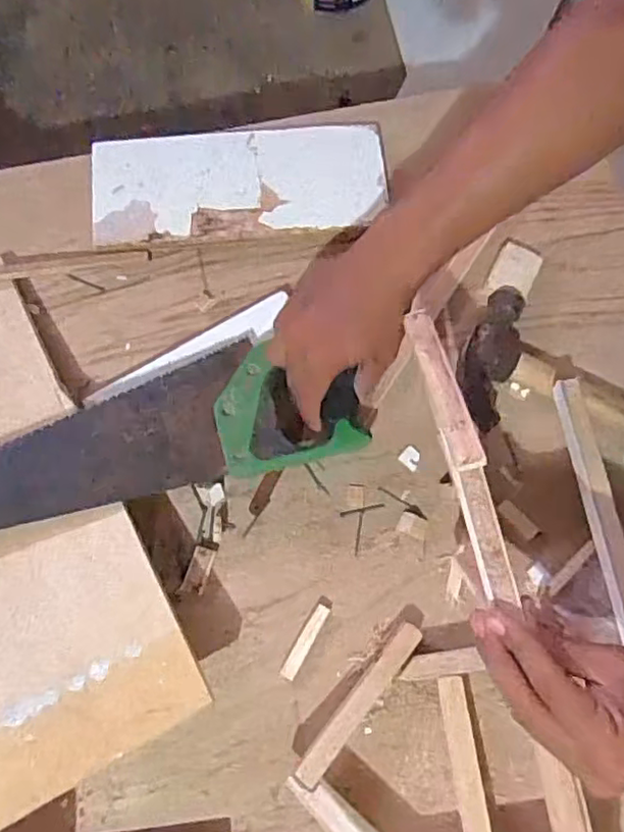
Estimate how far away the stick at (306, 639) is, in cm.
52.7
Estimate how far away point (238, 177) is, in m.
0.630
